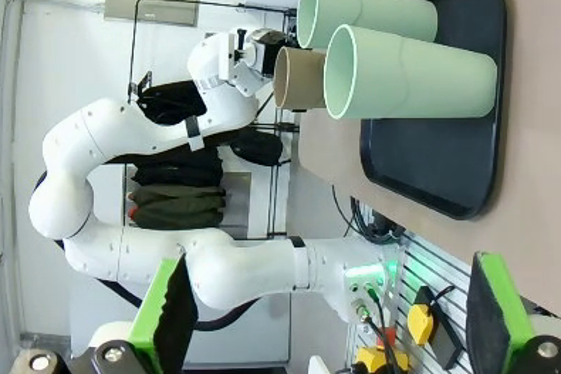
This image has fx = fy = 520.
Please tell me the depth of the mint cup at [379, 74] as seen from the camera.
43.9 cm
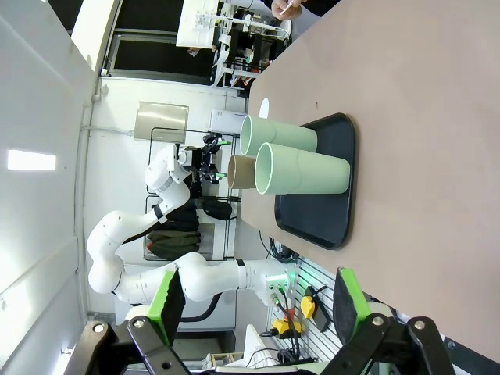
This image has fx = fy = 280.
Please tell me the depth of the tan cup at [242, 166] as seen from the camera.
65.9 cm
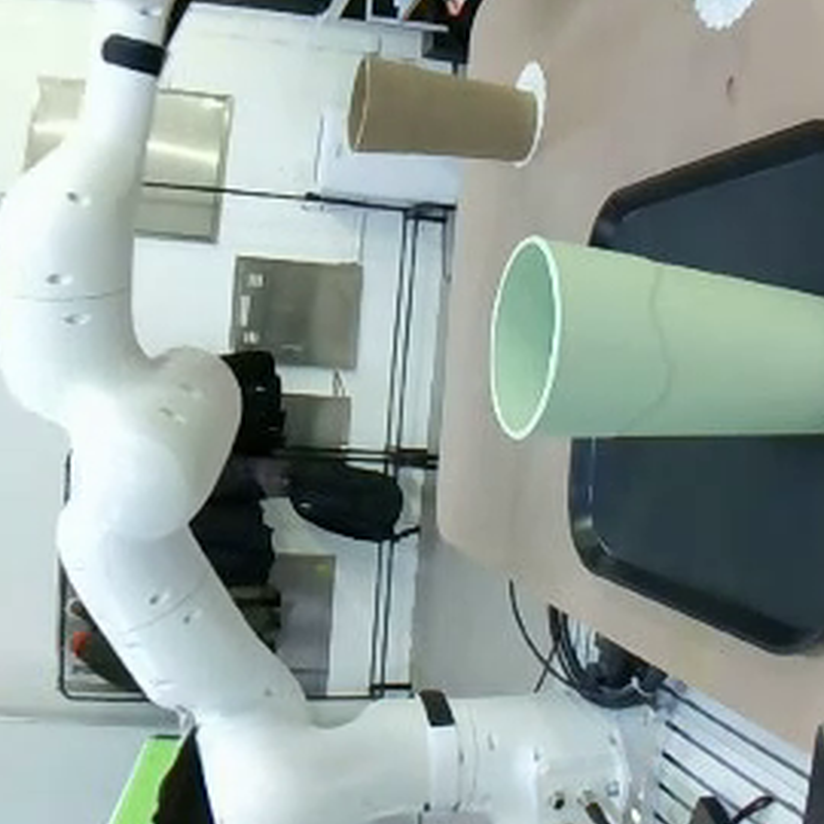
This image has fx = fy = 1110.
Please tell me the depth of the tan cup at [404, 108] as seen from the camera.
90.2 cm
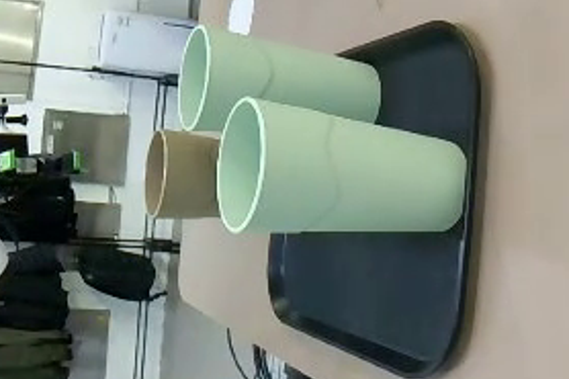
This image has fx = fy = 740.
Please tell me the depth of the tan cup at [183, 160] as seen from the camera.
66.1 cm
